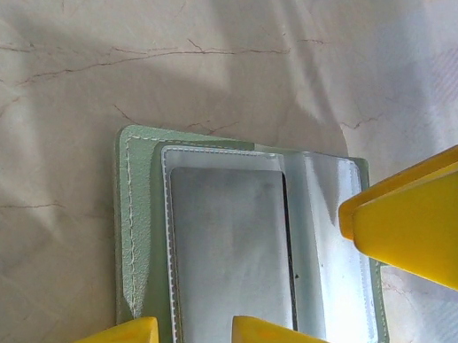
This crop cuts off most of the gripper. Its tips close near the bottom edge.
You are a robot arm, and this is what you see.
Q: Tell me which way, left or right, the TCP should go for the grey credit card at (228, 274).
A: right
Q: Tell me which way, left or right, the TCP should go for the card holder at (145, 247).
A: left
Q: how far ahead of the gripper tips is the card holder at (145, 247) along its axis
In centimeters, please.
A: 1.3 cm
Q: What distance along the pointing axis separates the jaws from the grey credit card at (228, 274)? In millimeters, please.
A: 22 mm
